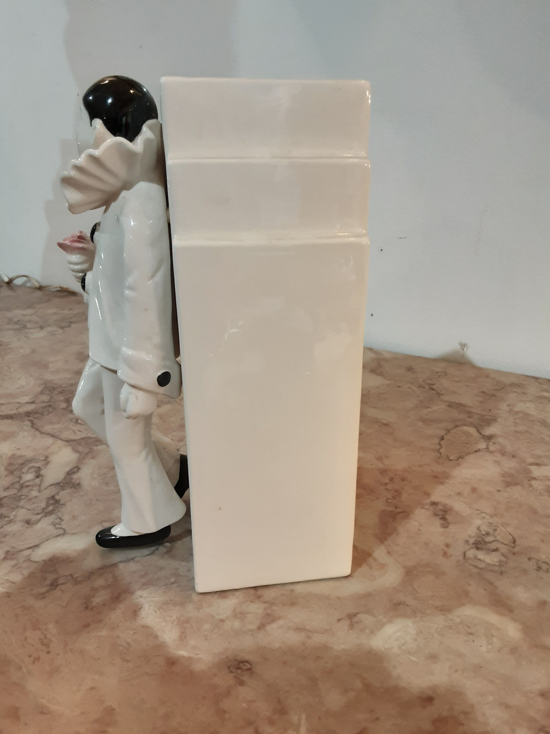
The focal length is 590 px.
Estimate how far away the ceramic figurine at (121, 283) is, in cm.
37.9
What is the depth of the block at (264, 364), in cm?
39.2
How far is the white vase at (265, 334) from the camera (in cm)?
39.2
